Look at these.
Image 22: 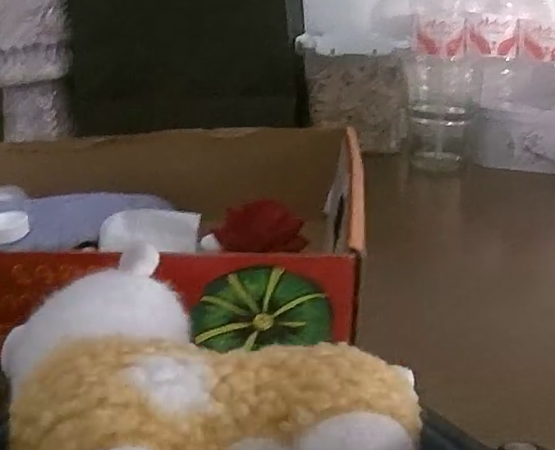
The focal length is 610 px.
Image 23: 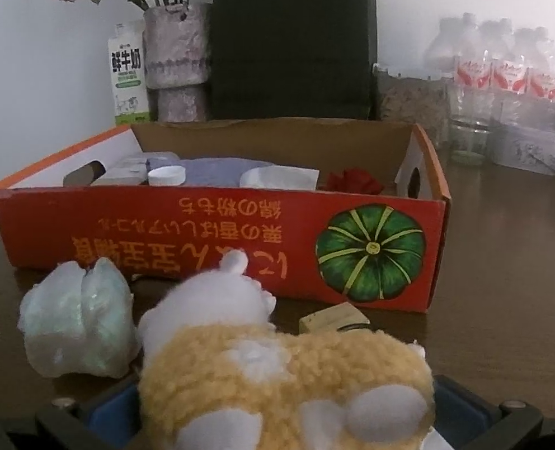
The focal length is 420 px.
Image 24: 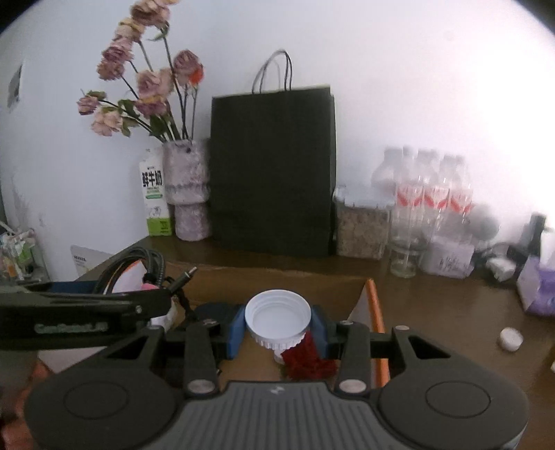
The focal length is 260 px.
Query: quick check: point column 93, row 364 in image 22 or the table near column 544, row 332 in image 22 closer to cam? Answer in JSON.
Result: {"value": "point column 93, row 364 in image 22"}
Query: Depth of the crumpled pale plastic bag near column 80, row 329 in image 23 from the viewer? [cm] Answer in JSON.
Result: {"value_cm": 16.7}
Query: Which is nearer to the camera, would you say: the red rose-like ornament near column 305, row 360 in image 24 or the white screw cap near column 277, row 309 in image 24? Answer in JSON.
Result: {"value": "white screw cap"}
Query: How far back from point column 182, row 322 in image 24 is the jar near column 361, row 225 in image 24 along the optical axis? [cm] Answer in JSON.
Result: {"value_cm": 16.7}
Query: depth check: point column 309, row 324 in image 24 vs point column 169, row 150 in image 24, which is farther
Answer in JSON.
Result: {"value": "point column 169, row 150 in image 24"}
